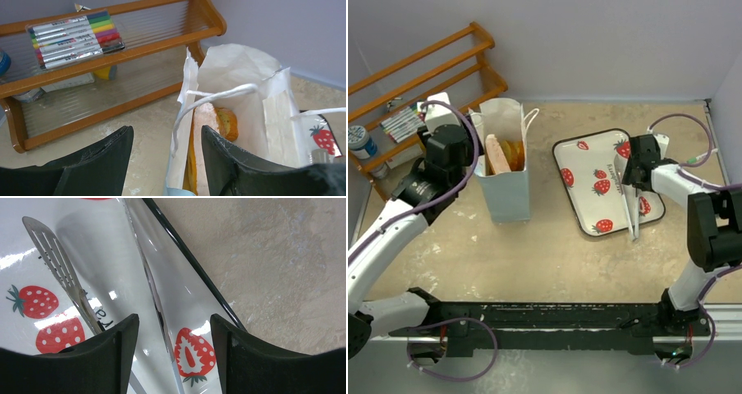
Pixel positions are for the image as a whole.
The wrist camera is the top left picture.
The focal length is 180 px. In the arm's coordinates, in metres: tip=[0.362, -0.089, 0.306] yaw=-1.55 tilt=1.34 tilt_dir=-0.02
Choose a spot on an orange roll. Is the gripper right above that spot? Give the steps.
Orange roll: at (228, 122)
Going straight down, the gripper lands at: (148, 169)
Error right in the picture ≈ 0.142 m
Error up in the picture ≈ 0.073 m
Picture right, in the arm's axes = (cos(yaw), sin(yaw)) = (cos(-1.55), sin(-1.55)) = (0.021, -1.000)
Picture up, in the arm's axes = (-sin(yaw), cos(yaw)) = (1.000, 0.021)
Move = error right × picture right + error up × picture up = 0.142 × (0.021, -1.000) + 0.073 × (1.000, 0.021) = (0.076, -0.140) m
New position = tip + move = (0.362, -0.089) + (0.076, -0.140) = (0.438, -0.229) m
Length of the move = √(0.076² + (-0.140)²) = 0.159 m
Lined up (within 0.02 m)? 0.159 ≥ 0.02, so no
